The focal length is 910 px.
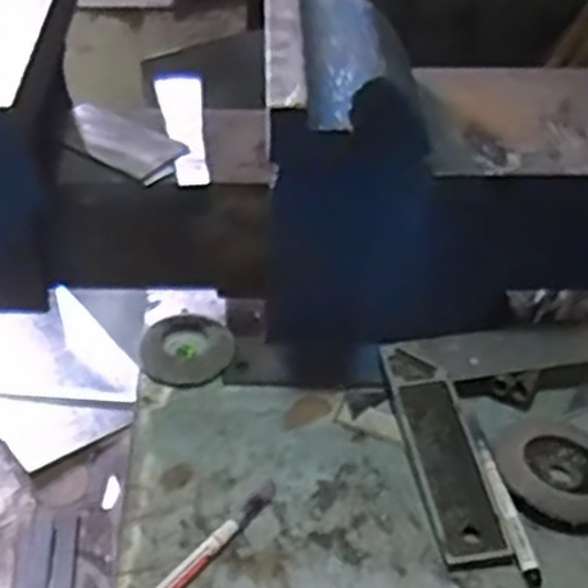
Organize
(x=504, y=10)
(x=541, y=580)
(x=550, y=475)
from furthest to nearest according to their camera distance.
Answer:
(x=504, y=10), (x=550, y=475), (x=541, y=580)

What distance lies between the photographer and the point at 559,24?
1729 millimetres

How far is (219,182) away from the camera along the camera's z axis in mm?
645

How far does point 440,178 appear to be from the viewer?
2.074 ft

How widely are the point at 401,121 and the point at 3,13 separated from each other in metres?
0.286

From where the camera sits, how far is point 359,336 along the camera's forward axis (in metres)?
0.737

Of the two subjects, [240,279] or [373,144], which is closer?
[373,144]

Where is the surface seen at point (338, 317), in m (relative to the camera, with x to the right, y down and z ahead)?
(0.035, 0.018, 0.725)

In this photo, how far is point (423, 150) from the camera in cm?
62.2

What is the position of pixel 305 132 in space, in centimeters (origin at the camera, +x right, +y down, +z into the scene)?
(0.7, -9.5, 54.3)

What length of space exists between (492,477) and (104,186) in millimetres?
341

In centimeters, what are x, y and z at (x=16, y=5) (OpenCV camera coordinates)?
(-19.6, -20.3, 63.4)

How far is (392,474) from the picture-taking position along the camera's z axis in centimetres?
66.1

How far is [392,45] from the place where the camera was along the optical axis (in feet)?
2.172

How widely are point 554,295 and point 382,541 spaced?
0.905ft

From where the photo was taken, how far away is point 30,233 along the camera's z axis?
659 mm

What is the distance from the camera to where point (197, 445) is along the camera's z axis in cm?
67.4

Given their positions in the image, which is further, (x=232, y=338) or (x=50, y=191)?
(x=232, y=338)

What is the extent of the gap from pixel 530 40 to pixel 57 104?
1.281m

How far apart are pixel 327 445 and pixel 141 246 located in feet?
0.667

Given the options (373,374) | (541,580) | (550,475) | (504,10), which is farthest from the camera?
(504,10)

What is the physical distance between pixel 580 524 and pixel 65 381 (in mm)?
1001

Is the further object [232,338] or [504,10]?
[504,10]
